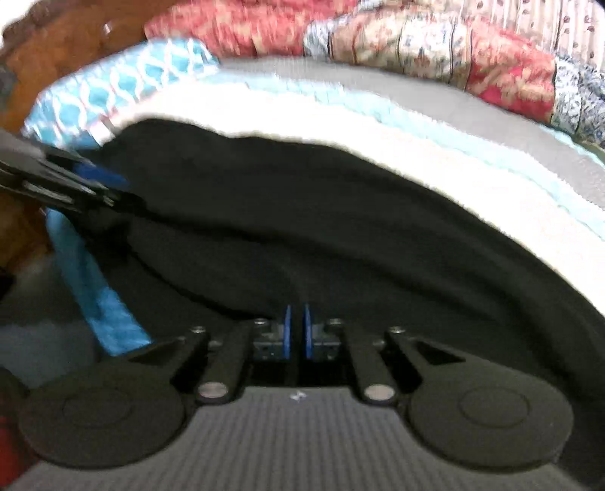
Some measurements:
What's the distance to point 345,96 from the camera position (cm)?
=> around 50.3 cm
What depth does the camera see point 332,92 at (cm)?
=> around 51.9 cm
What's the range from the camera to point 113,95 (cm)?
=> around 56.2 cm
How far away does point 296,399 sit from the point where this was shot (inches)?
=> around 2.1 in
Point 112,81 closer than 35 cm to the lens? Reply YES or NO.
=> NO
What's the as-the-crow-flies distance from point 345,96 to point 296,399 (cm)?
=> around 56.5 cm
